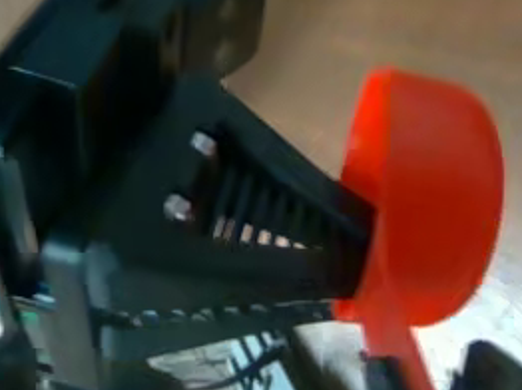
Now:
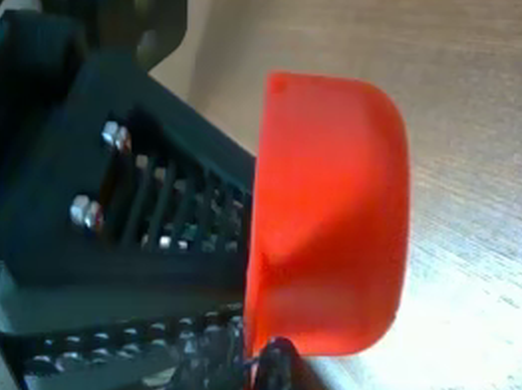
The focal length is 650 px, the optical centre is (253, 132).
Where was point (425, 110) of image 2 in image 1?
hidden
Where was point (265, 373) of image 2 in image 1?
on the gripper
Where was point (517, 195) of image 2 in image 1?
out of view
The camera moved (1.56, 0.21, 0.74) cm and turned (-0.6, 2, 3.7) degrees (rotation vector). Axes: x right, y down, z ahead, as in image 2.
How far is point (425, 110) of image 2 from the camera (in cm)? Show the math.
In image 1: hidden, so can't triangulate
Estimated depth ~ 33.7 cm
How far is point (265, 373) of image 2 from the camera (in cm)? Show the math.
In image 1: it moves with the camera, so can't triangulate
Estimated depth ~ 7.9 cm
